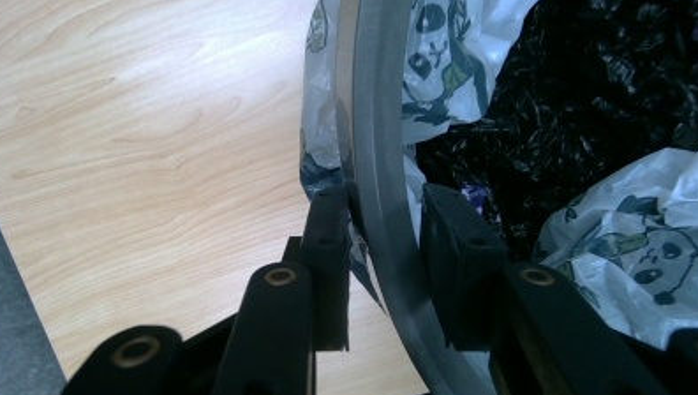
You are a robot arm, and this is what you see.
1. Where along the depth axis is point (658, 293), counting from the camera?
7.0 in.
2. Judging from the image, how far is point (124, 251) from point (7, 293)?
42.2 in.
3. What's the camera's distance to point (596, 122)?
9.1 in.
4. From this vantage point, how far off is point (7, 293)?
44.2 in.
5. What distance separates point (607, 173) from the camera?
9.3 in.
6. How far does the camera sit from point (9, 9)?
15.1 in.
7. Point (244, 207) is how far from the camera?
15.8 in.
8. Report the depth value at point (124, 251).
16.1 in.
